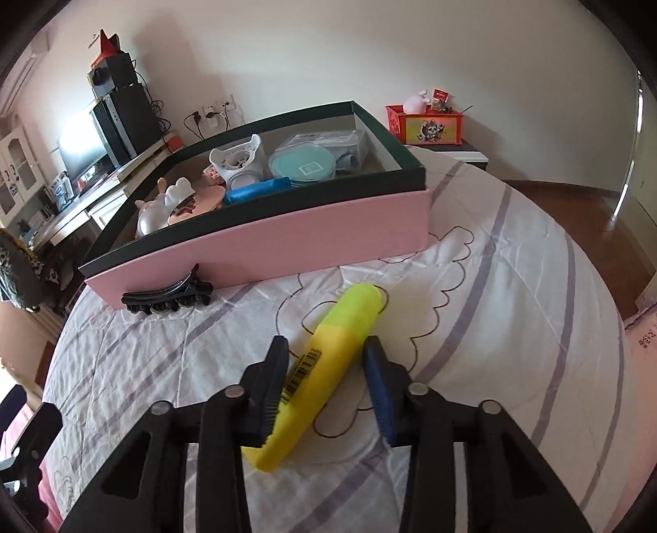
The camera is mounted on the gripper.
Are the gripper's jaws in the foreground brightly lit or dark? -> Dark
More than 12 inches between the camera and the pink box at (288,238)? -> no
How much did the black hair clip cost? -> The photo can't tell us what it cost.
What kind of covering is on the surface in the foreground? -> A pale quilted cloth with stripes
